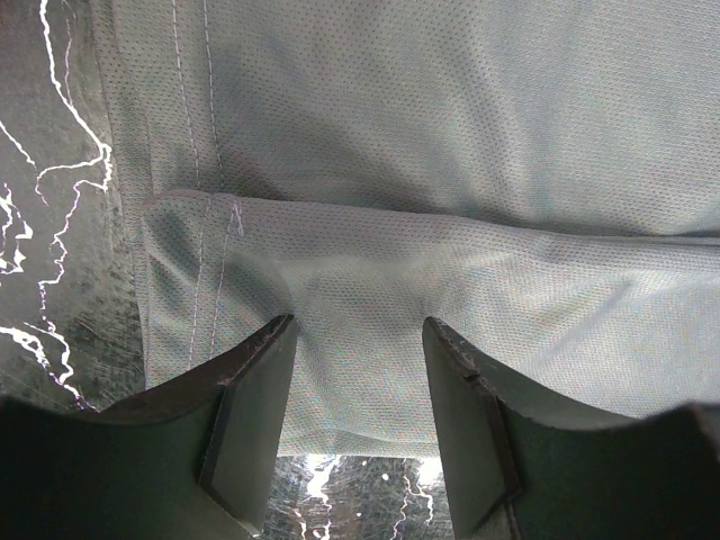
measured depth of the surface at column 237, row 459 = 8.9 cm
the surface at column 419, row 174 camera depth = 13.1 cm
distance from camera to the surface at column 75, row 233 = 12.7 cm
the surface at column 195, row 171-the surface at column 538, row 423 closer to camera = The surface at column 538, row 423
d(the surface at column 311, row 506, the surface at column 237, row 459) = 13.7 cm
direct distance the surface at column 195, row 171–the surface at column 75, row 233 = 4.1 cm
camera depth of the surface at column 311, row 506 = 20.5 cm
the surface at column 538, row 423 to the surface at column 419, row 174 straight line = 8.6 cm
